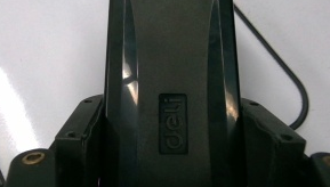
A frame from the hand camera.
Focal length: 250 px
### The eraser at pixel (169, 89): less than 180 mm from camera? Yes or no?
Yes.

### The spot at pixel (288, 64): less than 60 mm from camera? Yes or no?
No.

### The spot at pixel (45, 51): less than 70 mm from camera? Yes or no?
No.

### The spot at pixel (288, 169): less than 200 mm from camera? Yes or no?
Yes.

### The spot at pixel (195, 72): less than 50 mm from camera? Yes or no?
No.

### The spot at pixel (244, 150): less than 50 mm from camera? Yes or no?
No.

